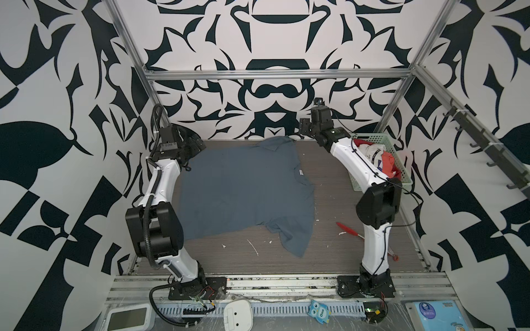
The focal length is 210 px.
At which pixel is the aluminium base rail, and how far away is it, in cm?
(124, 288), 76.7 cm
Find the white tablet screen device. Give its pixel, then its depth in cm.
(130, 315), 85.8 cm
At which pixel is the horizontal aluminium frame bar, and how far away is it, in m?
(146, 71), 0.936 m
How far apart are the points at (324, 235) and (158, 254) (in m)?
0.64
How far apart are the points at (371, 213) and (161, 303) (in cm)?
75.4
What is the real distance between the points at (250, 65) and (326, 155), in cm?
61.6
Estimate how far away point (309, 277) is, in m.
0.79
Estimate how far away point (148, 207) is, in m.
0.45
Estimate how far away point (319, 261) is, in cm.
81.5
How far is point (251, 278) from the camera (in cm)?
78.1
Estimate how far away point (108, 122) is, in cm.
76.1
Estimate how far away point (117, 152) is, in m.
0.80
